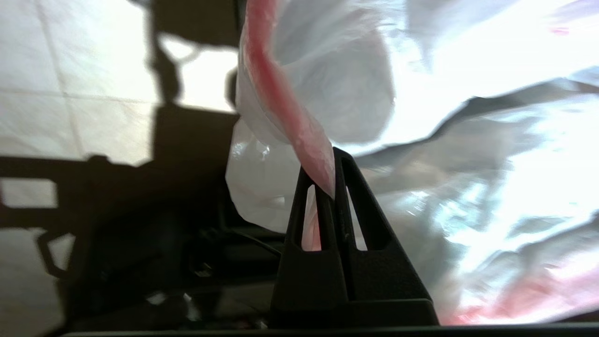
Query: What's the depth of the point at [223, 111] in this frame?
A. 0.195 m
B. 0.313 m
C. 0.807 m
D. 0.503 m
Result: D.
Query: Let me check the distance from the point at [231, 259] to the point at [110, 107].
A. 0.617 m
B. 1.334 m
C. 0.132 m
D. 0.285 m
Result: D.
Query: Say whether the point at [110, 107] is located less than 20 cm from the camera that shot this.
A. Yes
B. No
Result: B.
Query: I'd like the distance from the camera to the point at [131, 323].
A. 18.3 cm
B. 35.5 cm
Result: B.
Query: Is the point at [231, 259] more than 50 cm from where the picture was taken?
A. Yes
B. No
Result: B.
